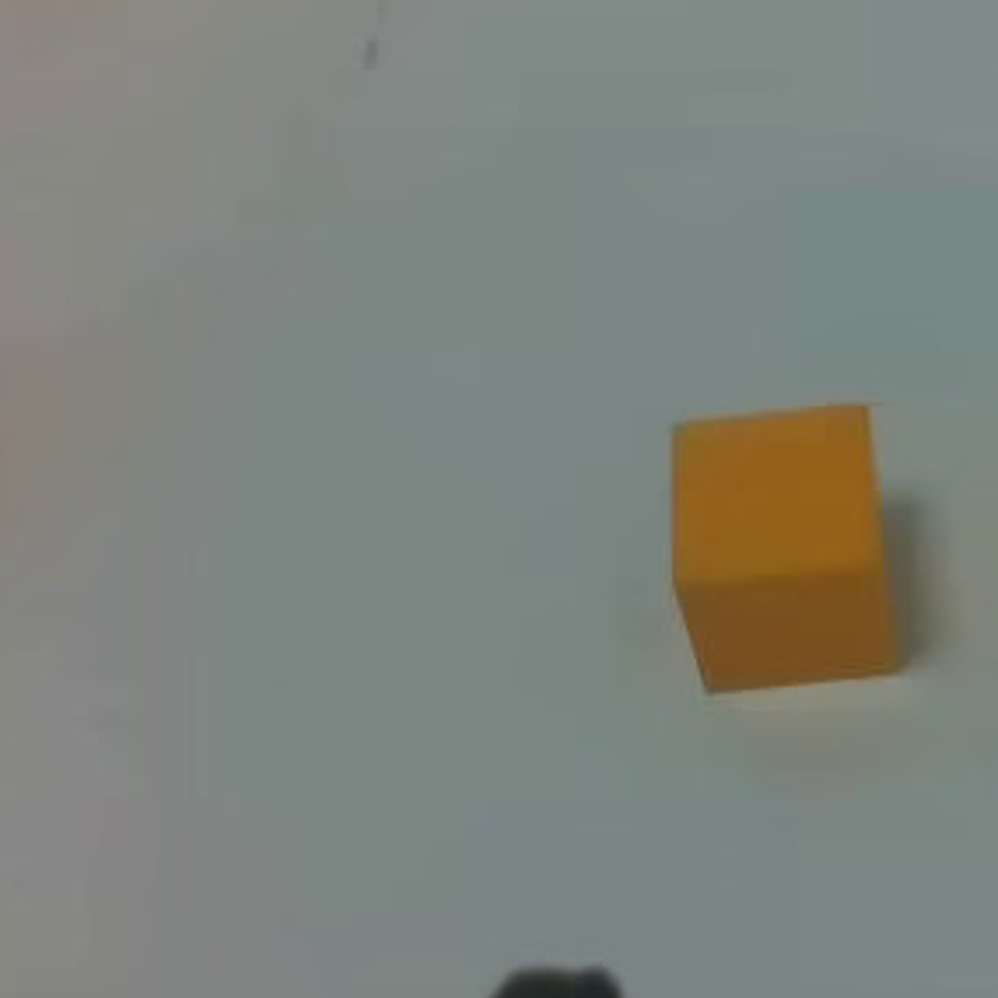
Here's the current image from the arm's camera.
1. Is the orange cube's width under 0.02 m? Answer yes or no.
No.
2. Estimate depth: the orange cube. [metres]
About 0.391 m.
